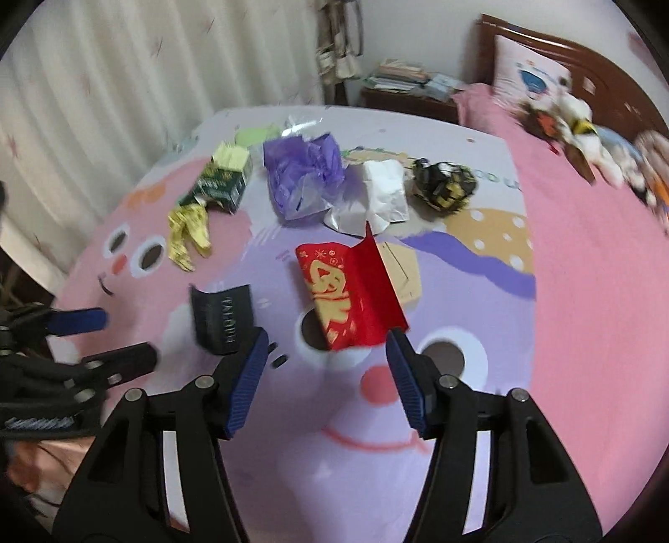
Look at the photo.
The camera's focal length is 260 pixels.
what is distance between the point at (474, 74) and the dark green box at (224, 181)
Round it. 154 cm
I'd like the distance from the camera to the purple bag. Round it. 25 cm
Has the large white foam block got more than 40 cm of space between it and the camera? I don't see a large white foam block.
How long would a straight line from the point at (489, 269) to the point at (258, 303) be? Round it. 23 cm
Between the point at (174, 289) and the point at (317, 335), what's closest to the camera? The point at (317, 335)
